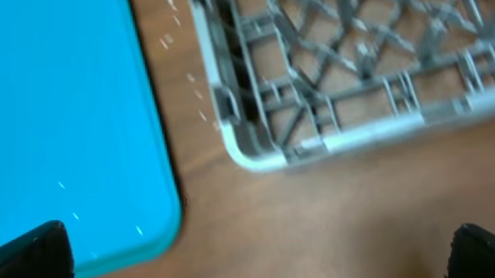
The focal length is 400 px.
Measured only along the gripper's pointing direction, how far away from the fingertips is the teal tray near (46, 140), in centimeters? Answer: about 32cm
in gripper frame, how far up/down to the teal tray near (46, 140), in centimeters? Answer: down by 16cm
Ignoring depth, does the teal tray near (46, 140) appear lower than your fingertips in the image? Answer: no
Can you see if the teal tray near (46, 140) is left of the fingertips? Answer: yes
